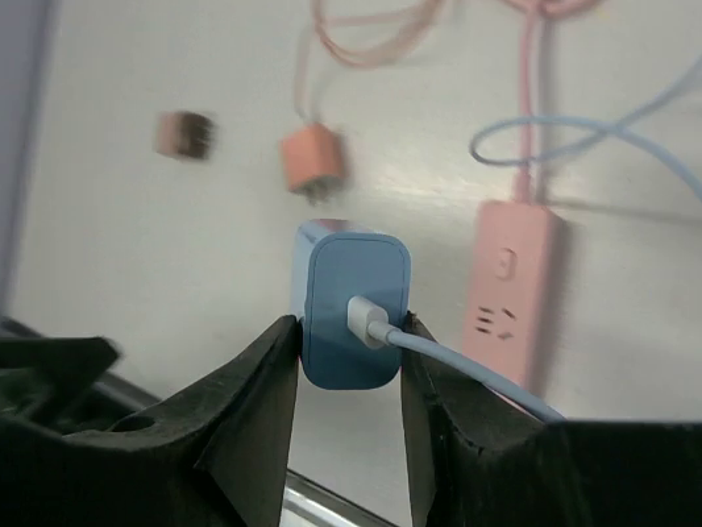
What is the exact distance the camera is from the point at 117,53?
0.616m

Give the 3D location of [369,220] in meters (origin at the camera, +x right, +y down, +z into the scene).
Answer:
(0.015, -0.034, 0.410)

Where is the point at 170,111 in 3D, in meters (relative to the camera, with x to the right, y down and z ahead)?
(-0.191, -0.162, 0.554)

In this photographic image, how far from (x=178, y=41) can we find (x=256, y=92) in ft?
0.462

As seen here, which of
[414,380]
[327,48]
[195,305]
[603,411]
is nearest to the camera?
[414,380]

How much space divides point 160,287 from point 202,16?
28.4cm

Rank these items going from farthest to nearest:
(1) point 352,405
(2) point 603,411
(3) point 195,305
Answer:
(3) point 195,305 → (1) point 352,405 → (2) point 603,411

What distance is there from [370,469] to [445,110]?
27.7 centimetres

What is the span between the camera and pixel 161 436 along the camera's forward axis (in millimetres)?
68

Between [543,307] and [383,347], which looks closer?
[383,347]

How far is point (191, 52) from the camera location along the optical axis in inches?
21.36

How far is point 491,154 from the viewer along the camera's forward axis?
1.175ft

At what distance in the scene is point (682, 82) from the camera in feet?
0.972

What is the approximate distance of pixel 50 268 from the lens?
668 mm

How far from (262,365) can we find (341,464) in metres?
0.334

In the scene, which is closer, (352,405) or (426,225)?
(426,225)

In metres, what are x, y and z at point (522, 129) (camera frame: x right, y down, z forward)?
(0.116, -0.091, 0.347)

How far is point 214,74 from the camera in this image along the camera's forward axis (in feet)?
1.708

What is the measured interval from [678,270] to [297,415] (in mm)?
304

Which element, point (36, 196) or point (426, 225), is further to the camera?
point (36, 196)

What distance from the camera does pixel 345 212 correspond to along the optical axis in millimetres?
422

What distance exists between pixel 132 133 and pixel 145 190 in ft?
0.241

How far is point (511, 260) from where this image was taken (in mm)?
317
